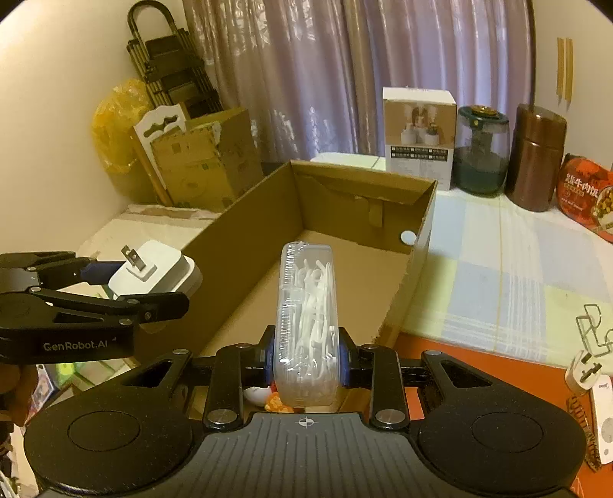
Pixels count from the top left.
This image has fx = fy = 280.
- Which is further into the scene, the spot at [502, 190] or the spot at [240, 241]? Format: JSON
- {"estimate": "spot at [502, 190]"}
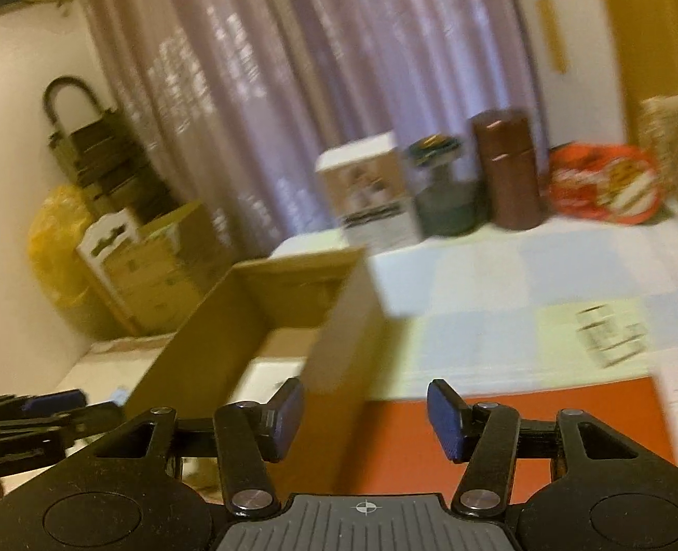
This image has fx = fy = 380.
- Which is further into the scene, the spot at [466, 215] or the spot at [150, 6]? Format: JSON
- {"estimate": "spot at [150, 6]"}
